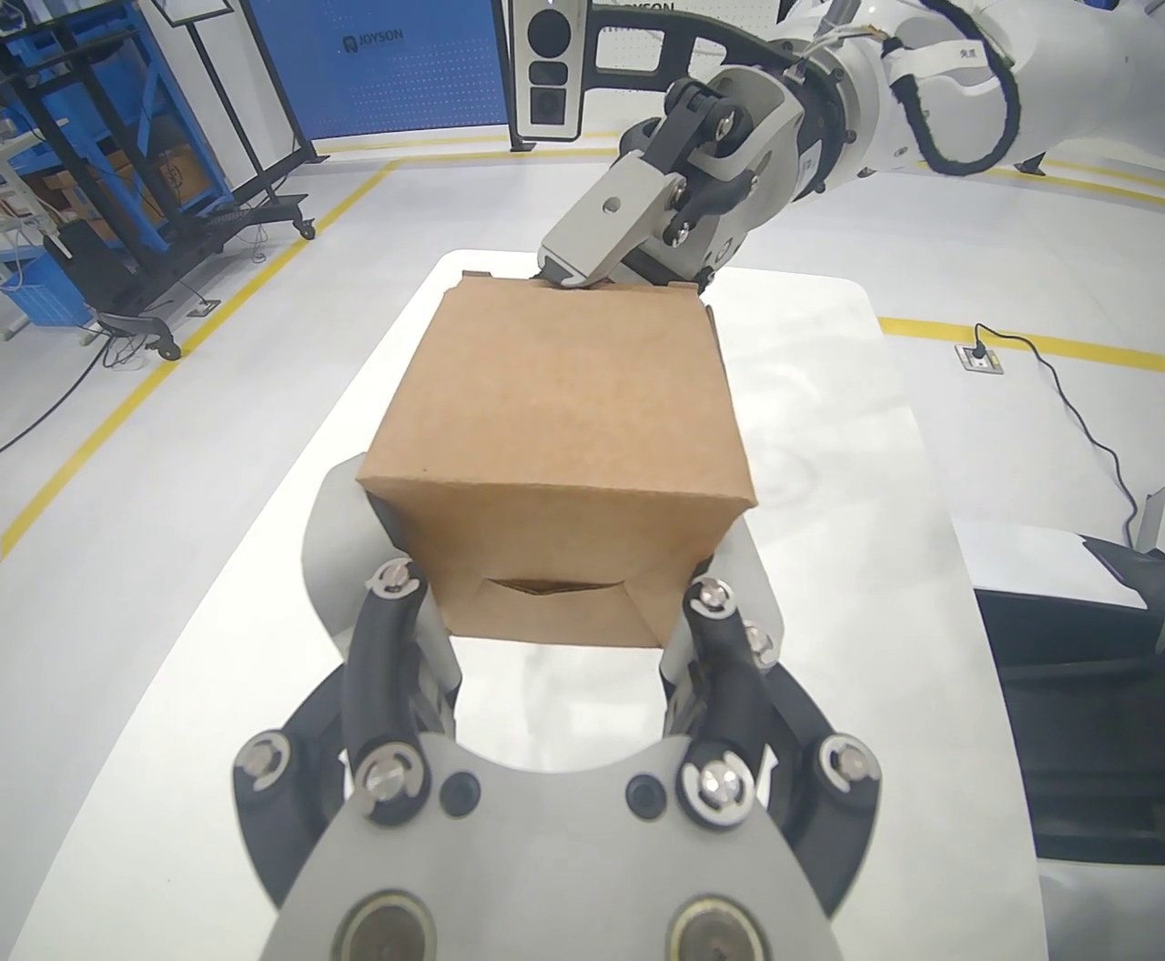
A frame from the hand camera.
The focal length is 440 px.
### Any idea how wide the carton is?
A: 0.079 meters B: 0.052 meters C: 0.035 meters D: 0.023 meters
A: 0.079 meters

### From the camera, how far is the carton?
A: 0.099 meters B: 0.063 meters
A: 0.099 meters

